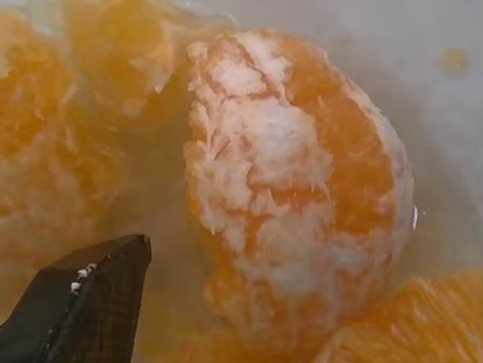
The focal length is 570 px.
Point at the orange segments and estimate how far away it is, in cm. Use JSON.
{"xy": [299, 203], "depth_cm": 8.8}
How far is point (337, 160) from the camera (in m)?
0.092
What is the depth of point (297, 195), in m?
0.089
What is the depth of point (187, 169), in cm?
9.6
